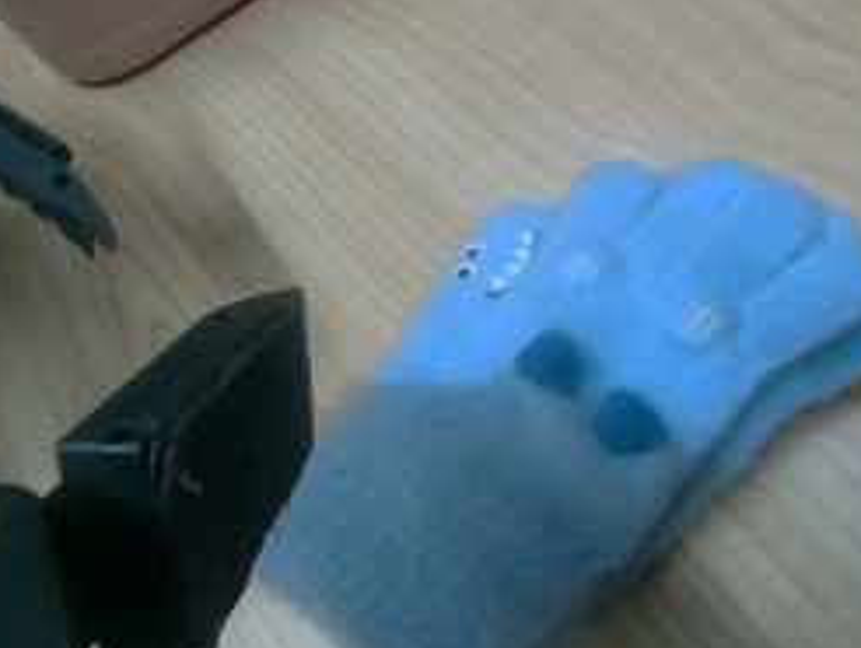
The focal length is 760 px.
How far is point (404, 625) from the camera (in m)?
0.120
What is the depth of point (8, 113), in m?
0.169
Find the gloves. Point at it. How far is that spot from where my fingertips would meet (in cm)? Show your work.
Where the fingertips would meet: at (587, 344), depth ≈ 11.2 cm
Gloves: at (610, 390), depth ≈ 14.7 cm
Forward = object depth − fingertip depth = 14.7 − 11.2 = 3.5 cm
Right of the fingertips ≈ 0.7 cm
Down from the fingertips ≈ 1.1 cm
Straight-line distance = √(forward² + right² + down²) = √(3.5² + 0.7² + 1.1²) = 3.7 cm
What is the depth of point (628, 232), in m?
0.179
